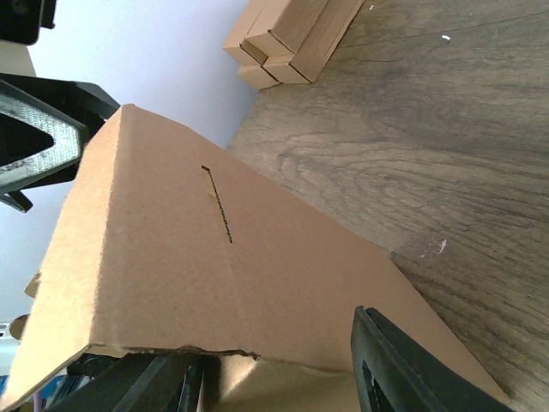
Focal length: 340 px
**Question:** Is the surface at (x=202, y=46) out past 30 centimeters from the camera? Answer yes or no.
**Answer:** yes

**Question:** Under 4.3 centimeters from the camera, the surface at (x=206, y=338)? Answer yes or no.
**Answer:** no

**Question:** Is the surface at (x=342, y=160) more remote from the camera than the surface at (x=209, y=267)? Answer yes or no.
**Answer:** yes

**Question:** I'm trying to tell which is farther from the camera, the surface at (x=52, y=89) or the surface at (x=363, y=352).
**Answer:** the surface at (x=52, y=89)

